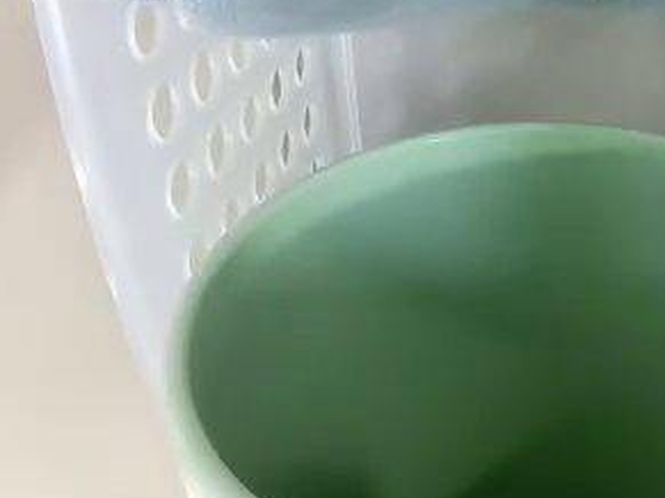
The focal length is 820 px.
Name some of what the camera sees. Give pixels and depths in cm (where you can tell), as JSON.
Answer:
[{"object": "cup", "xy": [535, 378], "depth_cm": 13.7}, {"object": "basket wall", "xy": [236, 78]}]

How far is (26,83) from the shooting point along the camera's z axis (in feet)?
0.64

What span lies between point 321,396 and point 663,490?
0.06 m

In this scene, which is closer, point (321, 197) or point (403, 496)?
point (321, 197)

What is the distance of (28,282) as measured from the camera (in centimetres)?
23.4

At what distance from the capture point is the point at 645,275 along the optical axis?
121 millimetres

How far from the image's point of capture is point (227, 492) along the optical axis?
0.08 metres

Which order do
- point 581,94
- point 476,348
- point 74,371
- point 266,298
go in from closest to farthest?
point 266,298 → point 476,348 → point 581,94 → point 74,371

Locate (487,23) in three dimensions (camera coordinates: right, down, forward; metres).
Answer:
(0.030, -0.045, 0.157)

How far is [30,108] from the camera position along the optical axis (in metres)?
0.20

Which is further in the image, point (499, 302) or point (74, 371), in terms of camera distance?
point (74, 371)

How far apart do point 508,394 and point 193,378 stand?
6.6 cm

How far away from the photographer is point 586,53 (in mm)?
155

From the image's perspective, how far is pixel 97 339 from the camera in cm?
23.9

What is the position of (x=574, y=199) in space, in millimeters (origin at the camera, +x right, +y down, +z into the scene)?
(36, -8, 121)

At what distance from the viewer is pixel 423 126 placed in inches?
6.83

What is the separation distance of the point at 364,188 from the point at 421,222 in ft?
0.04

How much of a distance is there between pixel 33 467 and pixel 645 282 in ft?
0.80
